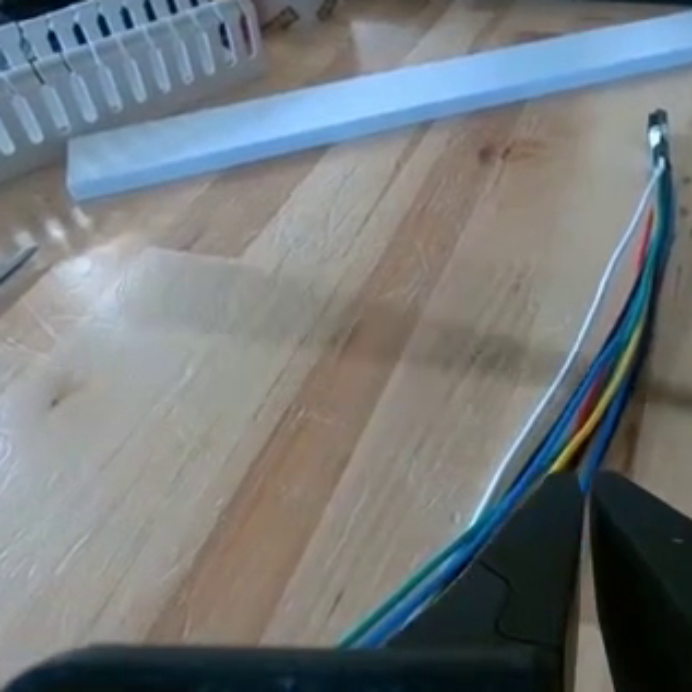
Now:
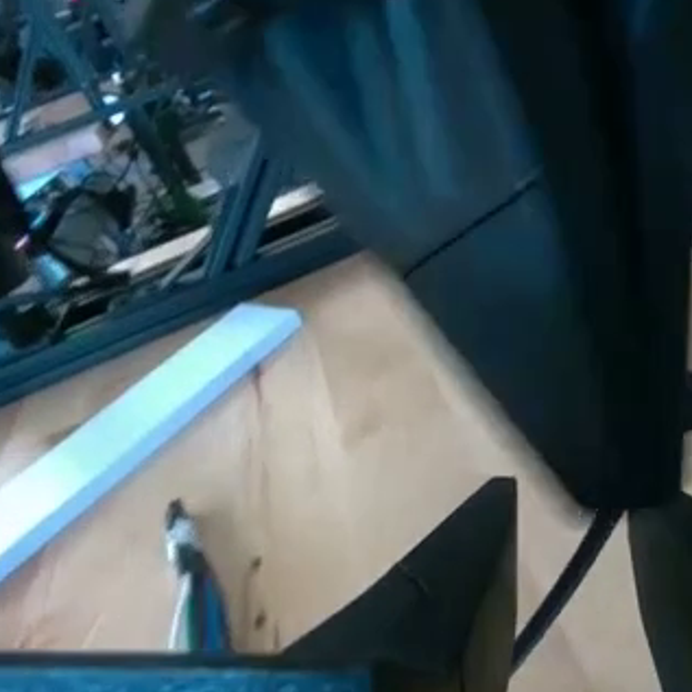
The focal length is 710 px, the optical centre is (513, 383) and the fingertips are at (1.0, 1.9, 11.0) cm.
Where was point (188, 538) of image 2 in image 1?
[666, 137]
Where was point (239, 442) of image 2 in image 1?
[690, 102]
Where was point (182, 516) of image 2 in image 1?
[664, 122]
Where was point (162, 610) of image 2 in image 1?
[635, 173]
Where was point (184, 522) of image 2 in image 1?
[664, 126]
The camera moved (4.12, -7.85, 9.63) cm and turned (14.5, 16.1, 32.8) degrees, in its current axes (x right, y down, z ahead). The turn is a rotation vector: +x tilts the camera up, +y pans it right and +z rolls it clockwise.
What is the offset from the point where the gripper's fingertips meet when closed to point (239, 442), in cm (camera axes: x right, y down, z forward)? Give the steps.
In image 1: (690, 102)
Lens distortion: small
Without the rotation = (690, 102) rotated by (-14.5, -16.1, -32.8) degrees = (373, 295)
Shift in y = 295 - 442 = -147 px
Pixels from centre = 295 - 383 = -88 px
Depth = (focal length * move down - pixels from centre * move ahead) / shift = (710 * (-7.85) - (-88) * 9.63) / (-147) = (-5573.5 - (-847.44)) / (-147) = -4726.06 / (-147) = 32.2 cm
Right of the camera = (x - centre x) * depth / focal length = (239 - 513) * 32.2 / 710 = -12.4 cm
Down from the camera = (y - centre y) * depth / focal length = (442 - 383) * 32.2 / 710 = 2.7 cm
Offset = (right, down, depth) - fingertips = (-12.4, 2.7, 32.2) - (1.0, 1.9, 11.0) = (-13.4, 0.8, 21.2) cm
Is that point where the fingertips would close? no
